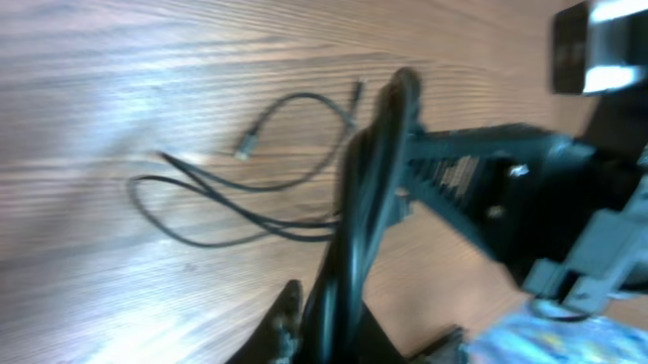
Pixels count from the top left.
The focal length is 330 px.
What is the distance between the camera and the plug located at (244, 150) in centimeters?
Answer:
34.8 centimetres
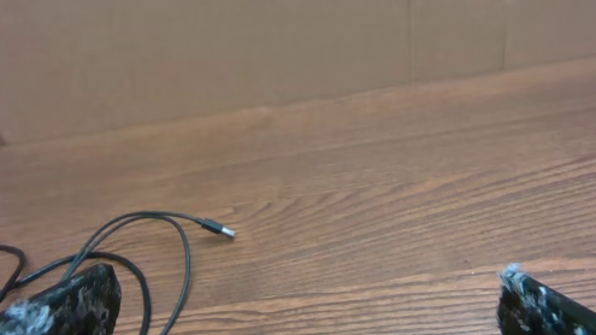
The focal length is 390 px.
What is the distance between the camera and the brown cardboard wall located at (290, 17) in centimeters?
Answer:
55.6 centimetres
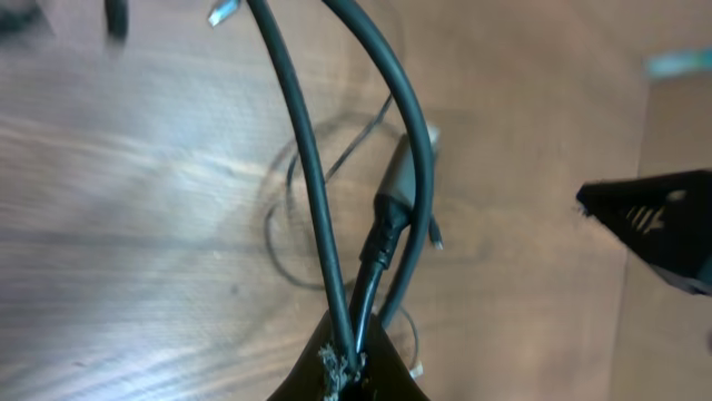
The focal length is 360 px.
What is the distance between the camera and point (557, 16) in centimeters?
Answer:
59.3 centimetres
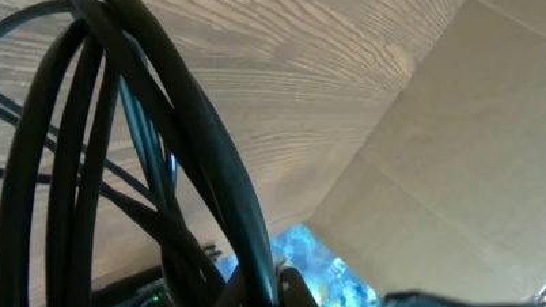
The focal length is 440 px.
What is the distance between the camera and point (258, 127) in centimeters?
Answer:
51.7 centimetres
